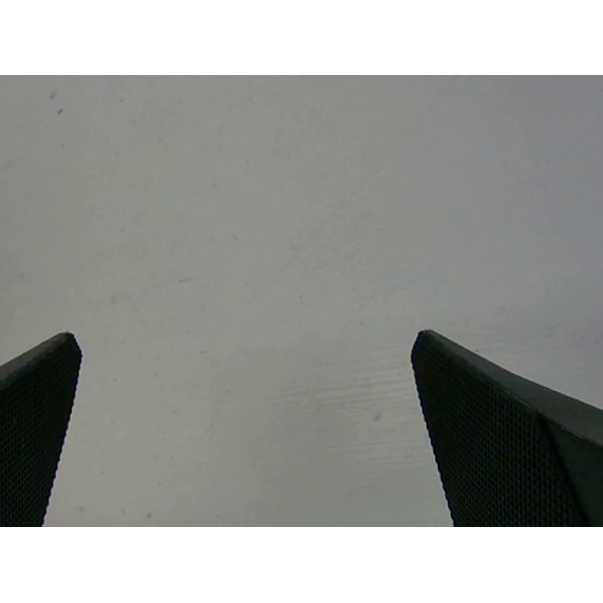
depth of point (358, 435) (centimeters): 37.4
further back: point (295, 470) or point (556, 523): point (295, 470)
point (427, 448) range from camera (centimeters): 36.3
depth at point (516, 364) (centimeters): 37.0
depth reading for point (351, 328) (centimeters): 40.1
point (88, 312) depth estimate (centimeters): 45.1
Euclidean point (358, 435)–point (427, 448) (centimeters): 4.3
